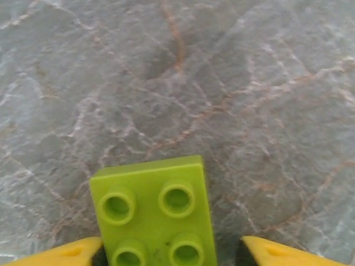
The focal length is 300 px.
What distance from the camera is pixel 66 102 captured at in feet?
0.283

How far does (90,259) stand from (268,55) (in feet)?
0.237

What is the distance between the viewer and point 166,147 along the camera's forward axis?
0.087 meters

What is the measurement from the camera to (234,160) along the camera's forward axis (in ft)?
0.285

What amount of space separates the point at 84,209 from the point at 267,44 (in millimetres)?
73

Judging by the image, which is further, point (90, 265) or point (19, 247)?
point (19, 247)

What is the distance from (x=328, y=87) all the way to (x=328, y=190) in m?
0.030

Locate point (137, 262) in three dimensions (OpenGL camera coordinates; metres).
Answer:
(-0.011, -0.036, -0.081)

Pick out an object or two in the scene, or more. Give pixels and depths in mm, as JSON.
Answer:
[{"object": "tabletop", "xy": [231, 74], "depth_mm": 82}, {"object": "olive-green brick", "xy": [159, 240], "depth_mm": 79}]

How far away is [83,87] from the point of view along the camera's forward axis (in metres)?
0.085

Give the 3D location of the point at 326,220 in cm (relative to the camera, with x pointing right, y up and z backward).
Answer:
(4.5, -2.7, -8.9)

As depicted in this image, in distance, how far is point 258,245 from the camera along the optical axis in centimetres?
8.2

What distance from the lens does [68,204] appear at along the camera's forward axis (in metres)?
0.092

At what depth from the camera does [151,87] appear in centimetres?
8.4

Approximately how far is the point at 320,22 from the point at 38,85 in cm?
8.0

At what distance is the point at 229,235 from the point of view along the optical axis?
3.60 inches
